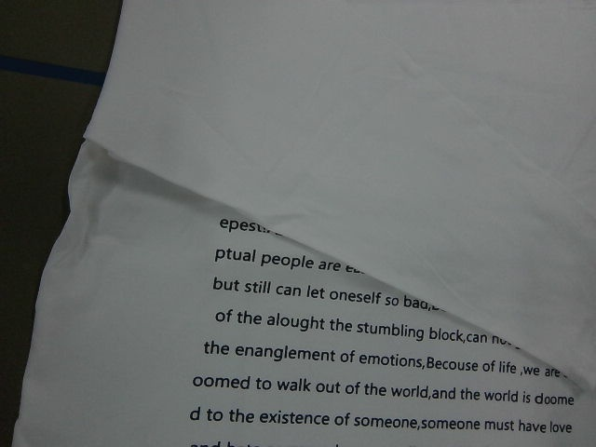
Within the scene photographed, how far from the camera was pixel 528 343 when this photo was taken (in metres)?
0.358

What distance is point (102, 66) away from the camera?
1.015 ft

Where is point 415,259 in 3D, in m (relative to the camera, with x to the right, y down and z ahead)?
(0.093, 0.026, 0.343)

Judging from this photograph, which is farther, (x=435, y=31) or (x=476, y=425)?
(x=435, y=31)

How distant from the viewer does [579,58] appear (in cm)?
40.5

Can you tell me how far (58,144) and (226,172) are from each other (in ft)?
0.379

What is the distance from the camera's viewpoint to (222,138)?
12.62 inches

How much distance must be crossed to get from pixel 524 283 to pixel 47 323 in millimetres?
363

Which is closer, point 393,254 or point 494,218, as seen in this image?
point 393,254

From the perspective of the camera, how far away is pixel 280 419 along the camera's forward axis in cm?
31.0

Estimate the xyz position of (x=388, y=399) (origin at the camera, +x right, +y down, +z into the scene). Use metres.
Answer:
(0.068, 0.132, 0.329)

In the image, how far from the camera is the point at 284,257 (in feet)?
1.051

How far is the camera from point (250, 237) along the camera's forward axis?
31.7 cm

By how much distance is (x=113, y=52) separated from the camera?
0.311m

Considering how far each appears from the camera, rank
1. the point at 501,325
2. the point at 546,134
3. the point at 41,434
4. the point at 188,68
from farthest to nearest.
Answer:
the point at 546,134 > the point at 501,325 > the point at 188,68 > the point at 41,434

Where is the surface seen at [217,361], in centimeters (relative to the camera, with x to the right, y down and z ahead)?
(-5.7, 9.5, 30.5)

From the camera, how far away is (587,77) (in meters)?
0.404

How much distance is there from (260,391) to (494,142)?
28.0 centimetres

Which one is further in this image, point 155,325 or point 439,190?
point 439,190

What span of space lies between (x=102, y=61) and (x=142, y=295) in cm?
16.9

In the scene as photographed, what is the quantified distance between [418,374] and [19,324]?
0.285 metres

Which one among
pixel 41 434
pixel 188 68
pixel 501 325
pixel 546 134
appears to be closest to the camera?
pixel 41 434

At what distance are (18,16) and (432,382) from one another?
404 mm
